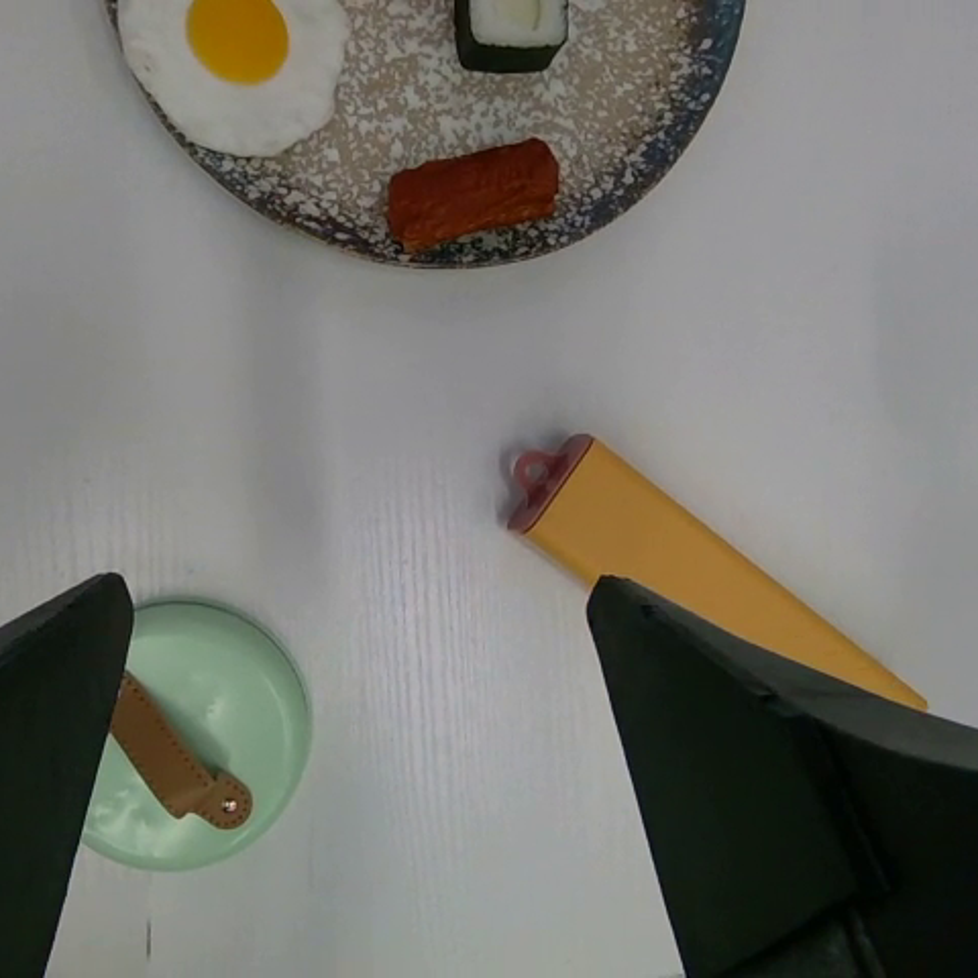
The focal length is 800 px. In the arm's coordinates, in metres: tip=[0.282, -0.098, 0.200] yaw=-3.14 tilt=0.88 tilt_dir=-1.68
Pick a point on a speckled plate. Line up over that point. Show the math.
Speckled plate: pixel (628, 90)
Where the gripper would land: (308, 544)
Error right in the image: about 0.134 m
Error up in the image: about 0.198 m
Image right, in the arm's axes = (cos(yaw), sin(yaw)) = (cos(-3.14), sin(-3.14)) = (-1.000, -0.002)
Image up, in the arm's axes = (-sin(yaw), cos(yaw)) = (0.002, -1.000)
Move = error right * image right + error up * image up = 0.134 * (-1.000, -0.002) + 0.198 * (0.002, -1.000) = (-0.134, -0.198) m
Target = tip + move = (0.282, -0.098) + (-0.134, -0.198) = (0.148, -0.296) m
Distance to move = sqrt((-0.134)^2 + (-0.198)^2) = 0.239 m
Lined up before moving (within 0.02 m)? 0.239 >= 0.02, so no
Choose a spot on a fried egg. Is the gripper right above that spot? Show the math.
Fried egg: pixel (243, 72)
Where the gripper would land: (308, 544)
Error right in the image: about -0.030 m
Error up in the image: about 0.186 m
Image right, in the arm's axes = (cos(yaw), sin(yaw)) = (cos(-3.14), sin(-3.14)) = (-1.000, -0.002)
Image up, in the arm's axes = (-sin(yaw), cos(yaw)) = (0.002, -1.000)
Move = error right * image right + error up * image up = -0.030 * (-1.000, -0.002) + 0.186 * (0.002, -1.000) = (0.030, -0.186) m
Target = tip + move = (0.282, -0.098) + (0.030, -0.186) = (0.312, -0.284) m
Distance to move = sqrt(0.030^2 + (-0.186)^2) = 0.188 m
Lined up (within 0.02 m)? 0.188 >= 0.02, so no
